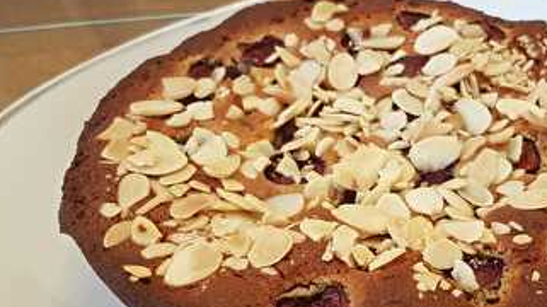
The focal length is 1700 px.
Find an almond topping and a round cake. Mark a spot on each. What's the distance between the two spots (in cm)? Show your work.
Almond topping: at (193, 263), depth ≈ 55.3 cm
Round cake: at (377, 208), depth ≈ 57.1 cm
Gap across the image ≈ 6.3 cm
Depth gap = 57.1 − 55.3 = 1.8 cm
Total distance = √(gap across the image² + depth gap²) = √(6.3² + 1.8²) = 6.6 cm
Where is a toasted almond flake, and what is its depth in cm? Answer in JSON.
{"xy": [362, 217], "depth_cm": 56.6}
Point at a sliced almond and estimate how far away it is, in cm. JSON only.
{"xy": [535, 198], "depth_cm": 57.3}
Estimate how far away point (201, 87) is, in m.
0.629
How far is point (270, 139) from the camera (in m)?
0.611
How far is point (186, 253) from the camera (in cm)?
55.6
